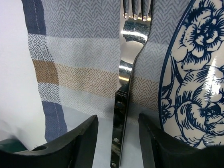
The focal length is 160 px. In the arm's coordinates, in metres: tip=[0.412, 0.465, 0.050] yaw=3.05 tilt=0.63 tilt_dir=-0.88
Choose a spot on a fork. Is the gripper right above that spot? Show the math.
Fork: at (125, 92)
Spot straight below the gripper: (118, 117)
Gap right in the picture ≈ 0.007 m
Gap up in the picture ≈ 0.028 m
Picture right, in the arm's axes = (cos(yaw), sin(yaw)) = (cos(3.05), sin(3.05)) = (-0.996, 0.091)
Picture up, in the arm's axes = (-sin(yaw), cos(yaw)) = (-0.091, -0.996)
Move = gap right × picture right + gap up × picture up = 0.007 × (-0.996, 0.091) + 0.028 × (-0.091, -0.996) = (-0.010, -0.027) m
Target = tip + move = (0.412, 0.465) + (-0.010, -0.027) = (0.402, 0.438) m
Length of the move = √((-0.010)² + (-0.027)²) = 0.029 m
Lined up (within 0.02 m)? 0.029 ≥ 0.02, so no
